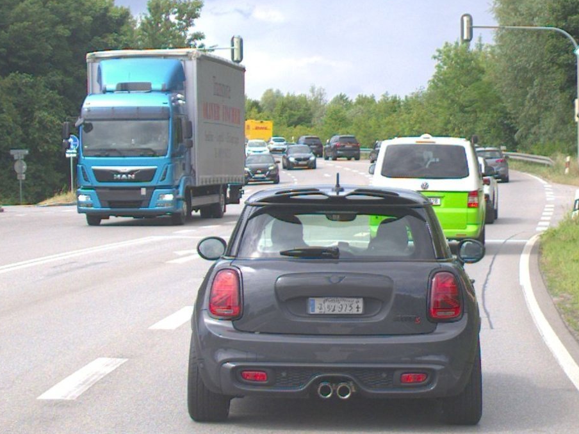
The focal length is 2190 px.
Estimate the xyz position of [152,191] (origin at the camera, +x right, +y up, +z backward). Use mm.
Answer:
(-3099, 574, -49765)

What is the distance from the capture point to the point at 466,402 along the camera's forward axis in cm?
1222

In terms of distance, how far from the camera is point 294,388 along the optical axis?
12116mm

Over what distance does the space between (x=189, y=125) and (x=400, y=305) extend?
3881 centimetres

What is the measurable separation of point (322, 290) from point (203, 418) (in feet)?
3.29

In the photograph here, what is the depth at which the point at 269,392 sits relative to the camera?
1223 centimetres

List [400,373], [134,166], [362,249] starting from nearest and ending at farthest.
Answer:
[400,373]
[362,249]
[134,166]

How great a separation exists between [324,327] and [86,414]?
2085mm

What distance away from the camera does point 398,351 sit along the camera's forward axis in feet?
39.8

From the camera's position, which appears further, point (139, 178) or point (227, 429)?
point (139, 178)

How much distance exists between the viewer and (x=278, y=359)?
12157 mm

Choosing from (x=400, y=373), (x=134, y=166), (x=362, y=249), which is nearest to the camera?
(x=400, y=373)

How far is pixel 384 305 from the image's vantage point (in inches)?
481

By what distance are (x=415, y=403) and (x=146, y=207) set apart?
3786 cm

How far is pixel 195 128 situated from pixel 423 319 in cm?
3756

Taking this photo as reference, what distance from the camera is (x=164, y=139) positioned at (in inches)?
2020

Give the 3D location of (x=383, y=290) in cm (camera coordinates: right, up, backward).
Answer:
(52, -41, -1216)

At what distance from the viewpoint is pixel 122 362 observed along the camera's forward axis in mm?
16934

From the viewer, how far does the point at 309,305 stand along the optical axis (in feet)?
40.0

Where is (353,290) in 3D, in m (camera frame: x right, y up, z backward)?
(0.35, -0.41, -12.18)

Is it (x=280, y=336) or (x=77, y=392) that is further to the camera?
(x=77, y=392)

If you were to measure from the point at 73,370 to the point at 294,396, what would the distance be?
4.45 meters
